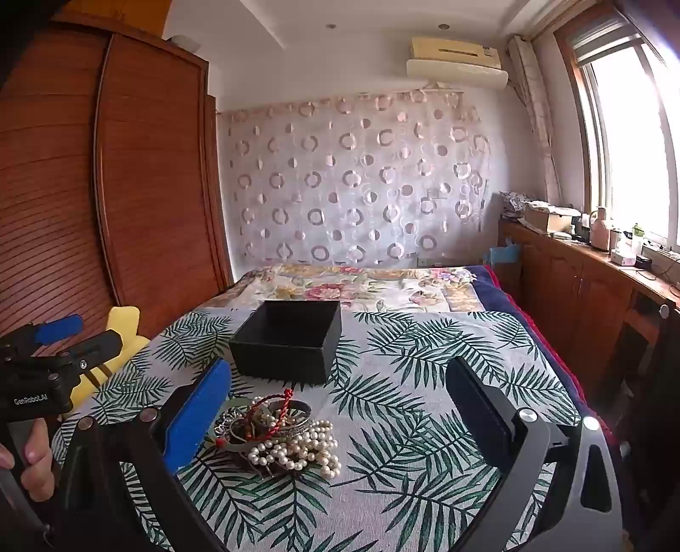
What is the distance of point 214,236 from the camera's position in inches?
53.72

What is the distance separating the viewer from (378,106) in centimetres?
175.5

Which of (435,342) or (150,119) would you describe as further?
(150,119)

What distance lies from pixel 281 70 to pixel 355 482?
268.5 centimetres

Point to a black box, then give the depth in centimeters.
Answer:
(289, 353), 29.8 centimeters

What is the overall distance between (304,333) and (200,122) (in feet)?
4.54

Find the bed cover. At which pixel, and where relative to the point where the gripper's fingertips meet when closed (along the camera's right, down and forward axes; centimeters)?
(425, 353), offset (12.2, 5.8, 22.1)

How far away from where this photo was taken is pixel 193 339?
0.42m

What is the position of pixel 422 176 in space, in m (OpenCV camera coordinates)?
(0.681, -0.889, 1.917)

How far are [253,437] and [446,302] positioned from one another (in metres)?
1.05

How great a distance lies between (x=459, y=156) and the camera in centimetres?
178.6

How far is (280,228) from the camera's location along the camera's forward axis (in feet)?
7.40

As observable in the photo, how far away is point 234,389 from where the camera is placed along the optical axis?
306mm

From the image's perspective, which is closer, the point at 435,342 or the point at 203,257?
the point at 435,342

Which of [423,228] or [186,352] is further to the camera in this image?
[423,228]

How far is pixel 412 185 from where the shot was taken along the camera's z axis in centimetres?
195.9

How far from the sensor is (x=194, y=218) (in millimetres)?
1186

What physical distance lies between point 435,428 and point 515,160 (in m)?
2.40

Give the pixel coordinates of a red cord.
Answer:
(272, 408)

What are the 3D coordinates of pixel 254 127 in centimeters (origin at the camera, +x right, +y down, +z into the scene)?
(-74.8, -141.9, 194.3)
